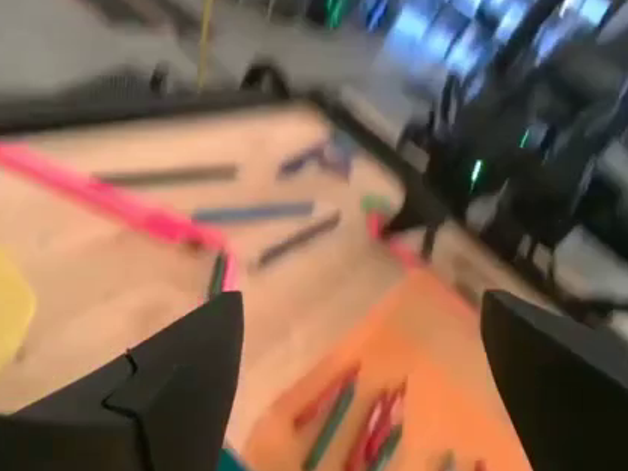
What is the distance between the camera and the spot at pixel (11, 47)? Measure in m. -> Around 2.006 metres.
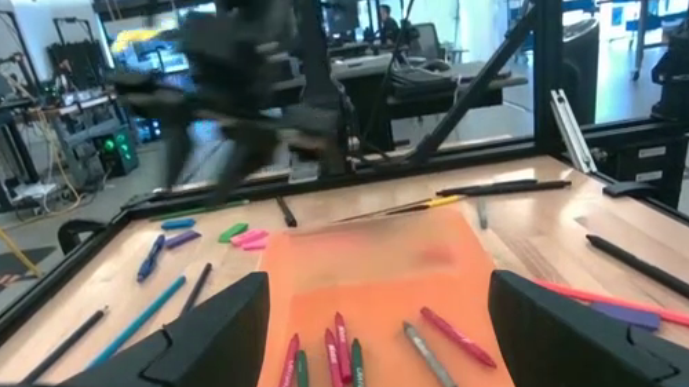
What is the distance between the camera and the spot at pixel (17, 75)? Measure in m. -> Around 3.808 metres.
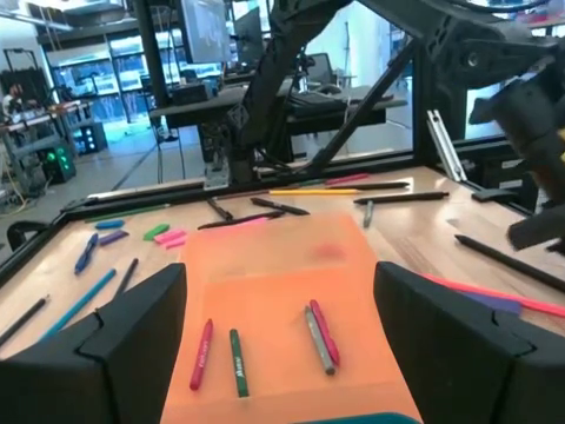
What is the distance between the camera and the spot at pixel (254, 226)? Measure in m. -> Around 0.594 metres.
